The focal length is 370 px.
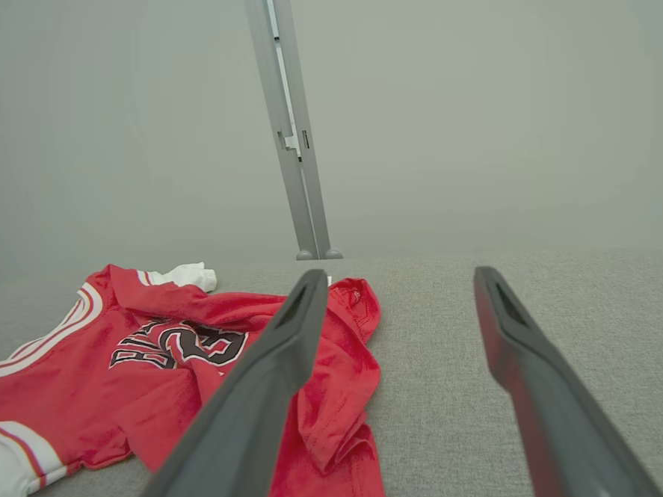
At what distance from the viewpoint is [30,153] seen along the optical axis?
912 mm

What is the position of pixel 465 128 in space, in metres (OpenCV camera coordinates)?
(0.254, -0.229, 0.671)

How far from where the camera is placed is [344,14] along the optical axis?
0.643m

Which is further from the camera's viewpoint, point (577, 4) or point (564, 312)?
point (577, 4)

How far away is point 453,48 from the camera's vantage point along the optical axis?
0.620 m

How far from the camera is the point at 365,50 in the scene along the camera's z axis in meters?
0.658

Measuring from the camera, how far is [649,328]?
0.922 feet

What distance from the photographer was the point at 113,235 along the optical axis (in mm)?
965

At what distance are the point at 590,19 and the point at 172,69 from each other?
0.763 metres

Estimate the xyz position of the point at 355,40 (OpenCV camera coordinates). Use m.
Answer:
(0.044, -0.371, 0.656)

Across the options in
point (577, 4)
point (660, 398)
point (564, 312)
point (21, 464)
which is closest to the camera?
point (660, 398)

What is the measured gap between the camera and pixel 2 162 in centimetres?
94.0

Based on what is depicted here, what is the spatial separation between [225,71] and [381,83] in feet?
0.987

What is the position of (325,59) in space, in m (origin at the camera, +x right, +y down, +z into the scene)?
(-0.009, -0.346, 0.682)

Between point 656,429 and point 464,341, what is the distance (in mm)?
143

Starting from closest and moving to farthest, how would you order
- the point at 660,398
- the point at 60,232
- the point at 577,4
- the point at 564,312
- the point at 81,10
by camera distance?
the point at 660,398
the point at 564,312
the point at 577,4
the point at 81,10
the point at 60,232

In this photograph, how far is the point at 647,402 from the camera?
0.220 meters

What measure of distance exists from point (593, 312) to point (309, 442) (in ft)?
0.917

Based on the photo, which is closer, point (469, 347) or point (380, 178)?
point (469, 347)

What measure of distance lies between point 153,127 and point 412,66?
54.4cm

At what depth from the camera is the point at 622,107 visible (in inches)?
23.15

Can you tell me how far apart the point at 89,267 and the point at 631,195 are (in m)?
1.265

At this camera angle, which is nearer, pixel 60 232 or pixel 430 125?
pixel 430 125
